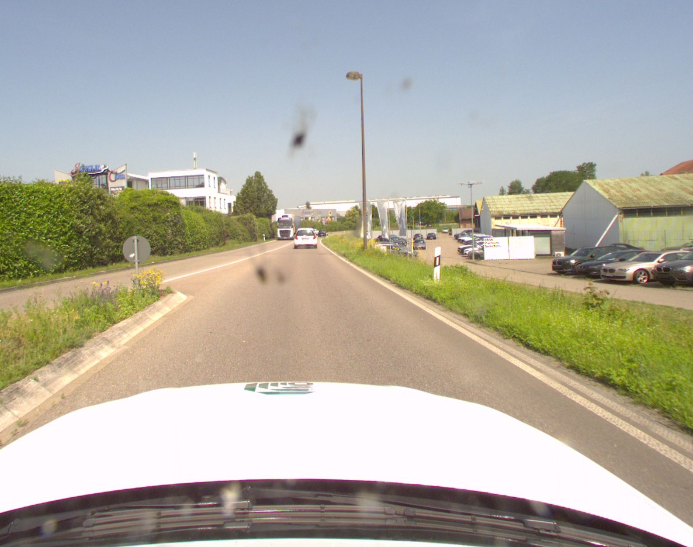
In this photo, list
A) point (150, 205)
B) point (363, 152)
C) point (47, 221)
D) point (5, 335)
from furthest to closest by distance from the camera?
point (150, 205), point (363, 152), point (47, 221), point (5, 335)

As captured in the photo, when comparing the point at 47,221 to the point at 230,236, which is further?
the point at 230,236

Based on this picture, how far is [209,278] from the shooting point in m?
12.4

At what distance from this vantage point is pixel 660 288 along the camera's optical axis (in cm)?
2130

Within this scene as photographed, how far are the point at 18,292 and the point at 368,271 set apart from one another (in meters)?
10.7

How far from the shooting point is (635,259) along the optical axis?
25051 millimetres

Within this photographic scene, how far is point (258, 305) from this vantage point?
26.6ft

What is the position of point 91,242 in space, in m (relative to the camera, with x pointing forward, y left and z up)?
(16.00, 10.61, 1.17)

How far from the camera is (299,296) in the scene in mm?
9256

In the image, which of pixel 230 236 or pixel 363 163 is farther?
pixel 230 236

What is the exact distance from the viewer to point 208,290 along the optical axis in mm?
9915

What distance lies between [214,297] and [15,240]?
8622 millimetres

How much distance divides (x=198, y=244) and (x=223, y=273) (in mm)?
16013

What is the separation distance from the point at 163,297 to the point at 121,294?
83cm

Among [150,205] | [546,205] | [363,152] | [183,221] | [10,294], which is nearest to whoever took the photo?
[10,294]

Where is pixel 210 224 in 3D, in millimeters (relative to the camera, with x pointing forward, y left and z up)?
(33001, 11189, 3886)

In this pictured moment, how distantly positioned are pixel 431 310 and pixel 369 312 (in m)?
1.12

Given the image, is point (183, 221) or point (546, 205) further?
point (546, 205)

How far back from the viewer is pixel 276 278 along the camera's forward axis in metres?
12.5

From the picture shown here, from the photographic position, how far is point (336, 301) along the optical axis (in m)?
8.78

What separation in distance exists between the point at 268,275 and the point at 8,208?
8.93m

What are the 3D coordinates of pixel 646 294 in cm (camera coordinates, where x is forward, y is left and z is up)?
(1880, -1117, -66)

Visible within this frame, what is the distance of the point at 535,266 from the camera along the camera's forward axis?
3607 cm
